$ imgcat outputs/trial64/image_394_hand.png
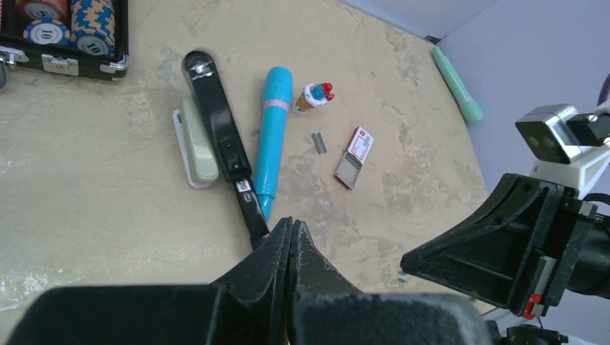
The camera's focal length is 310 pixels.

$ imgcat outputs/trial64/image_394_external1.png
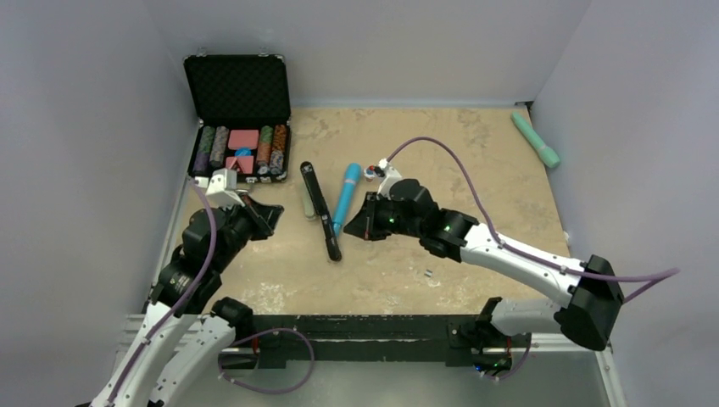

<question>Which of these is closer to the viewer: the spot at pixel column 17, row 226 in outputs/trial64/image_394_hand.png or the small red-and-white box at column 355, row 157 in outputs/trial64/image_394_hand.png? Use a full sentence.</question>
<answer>Out of the spot at pixel column 17, row 226 in outputs/trial64/image_394_hand.png and the small red-and-white box at column 355, row 157 in outputs/trial64/image_394_hand.png, closest to the camera is the spot at pixel column 17, row 226 in outputs/trial64/image_394_hand.png.</answer>
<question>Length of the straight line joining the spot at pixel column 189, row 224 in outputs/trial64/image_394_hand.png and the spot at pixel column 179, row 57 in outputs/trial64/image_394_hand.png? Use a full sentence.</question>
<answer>Going straight from the spot at pixel column 189, row 224 in outputs/trial64/image_394_hand.png to the spot at pixel column 179, row 57 in outputs/trial64/image_394_hand.png covers 23.2 cm.</answer>
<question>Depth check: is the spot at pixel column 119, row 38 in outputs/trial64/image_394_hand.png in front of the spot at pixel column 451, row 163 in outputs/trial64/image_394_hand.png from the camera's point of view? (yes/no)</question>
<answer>Yes</answer>
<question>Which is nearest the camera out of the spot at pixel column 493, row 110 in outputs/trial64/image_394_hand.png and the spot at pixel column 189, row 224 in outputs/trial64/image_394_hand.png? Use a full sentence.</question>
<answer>In the comparison between the spot at pixel column 493, row 110 in outputs/trial64/image_394_hand.png and the spot at pixel column 189, row 224 in outputs/trial64/image_394_hand.png, the closer to the camera is the spot at pixel column 189, row 224 in outputs/trial64/image_394_hand.png.</answer>
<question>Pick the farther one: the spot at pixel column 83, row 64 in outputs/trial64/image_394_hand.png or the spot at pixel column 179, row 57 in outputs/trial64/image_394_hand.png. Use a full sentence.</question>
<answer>Ranking the spot at pixel column 83, row 64 in outputs/trial64/image_394_hand.png and the spot at pixel column 179, row 57 in outputs/trial64/image_394_hand.png by depth, the farther comes out as the spot at pixel column 179, row 57 in outputs/trial64/image_394_hand.png.</answer>
